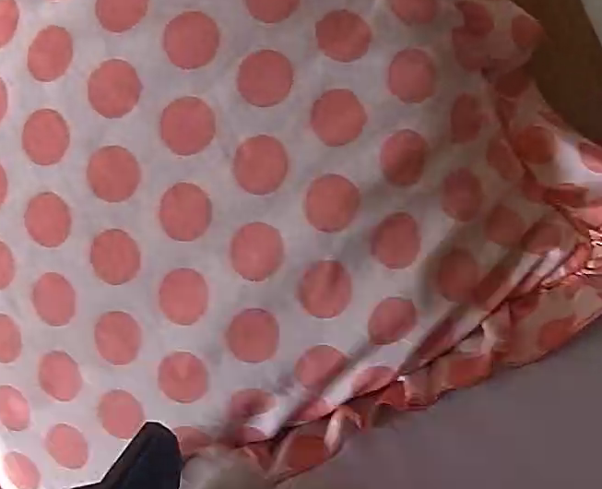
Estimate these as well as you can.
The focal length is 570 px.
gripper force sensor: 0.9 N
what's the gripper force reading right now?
The gripper force sensor reads 0.9 N.
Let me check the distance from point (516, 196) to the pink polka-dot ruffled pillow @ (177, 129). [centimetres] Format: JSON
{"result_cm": 19.4}
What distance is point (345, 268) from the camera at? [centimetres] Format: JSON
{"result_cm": 28.5}
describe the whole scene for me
A piece of white fabric covered in pink polka dots fills most of the view, with a gathered ruffle along its lower right edge. It lies against a plain greyish surface, and a dark gripper tip shows at the bottom. The right side of the fabric is creased and in shadow.
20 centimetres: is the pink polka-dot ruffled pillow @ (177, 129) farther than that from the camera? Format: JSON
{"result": true}
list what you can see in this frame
White fabric with pink polka dots and a ruffled edge, a plain greyish surface, a dark gripper tip, and a brown patch in the top right corner.
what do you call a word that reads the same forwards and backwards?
It's called a palindrome.
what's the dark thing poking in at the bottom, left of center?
It looks like the tip of the gripper's own finger.
